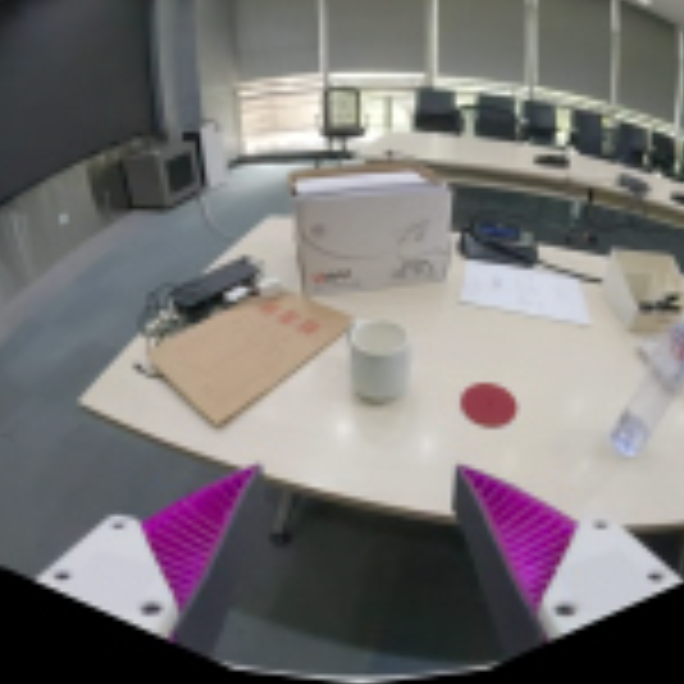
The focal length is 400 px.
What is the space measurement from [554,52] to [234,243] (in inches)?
190.92

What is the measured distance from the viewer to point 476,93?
426.0 cm

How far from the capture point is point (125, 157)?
3468 millimetres

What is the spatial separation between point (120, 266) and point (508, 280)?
284.7 cm

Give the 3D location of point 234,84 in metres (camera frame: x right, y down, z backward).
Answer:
(-1.499, -3.430, -4.401)

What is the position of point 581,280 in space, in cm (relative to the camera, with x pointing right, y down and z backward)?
(60.5, -15.0, -87.0)

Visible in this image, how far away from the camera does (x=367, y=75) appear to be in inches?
170.34

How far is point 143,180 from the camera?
11.673 feet

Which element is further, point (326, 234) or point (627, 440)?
point (326, 234)

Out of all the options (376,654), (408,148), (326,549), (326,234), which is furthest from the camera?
(408,148)

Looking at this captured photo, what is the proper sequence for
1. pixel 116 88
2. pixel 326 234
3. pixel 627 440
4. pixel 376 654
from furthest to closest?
1. pixel 116 88
2. pixel 376 654
3. pixel 326 234
4. pixel 627 440

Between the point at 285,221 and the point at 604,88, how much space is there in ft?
18.404

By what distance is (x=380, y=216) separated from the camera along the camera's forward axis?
0.751 metres

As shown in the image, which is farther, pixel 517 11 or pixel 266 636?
pixel 517 11

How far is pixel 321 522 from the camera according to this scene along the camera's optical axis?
119.1 centimetres

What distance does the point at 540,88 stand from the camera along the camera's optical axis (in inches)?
159.52

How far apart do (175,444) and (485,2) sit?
18.883 feet

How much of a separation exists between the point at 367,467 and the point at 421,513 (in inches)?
3.83

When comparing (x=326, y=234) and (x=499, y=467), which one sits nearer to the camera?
(x=499, y=467)

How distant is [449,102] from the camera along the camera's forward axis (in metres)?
3.996

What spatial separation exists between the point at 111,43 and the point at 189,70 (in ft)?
3.644

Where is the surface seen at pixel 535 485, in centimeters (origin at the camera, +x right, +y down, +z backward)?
(25.7, 19.7, -46.5)

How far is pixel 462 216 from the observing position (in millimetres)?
2991
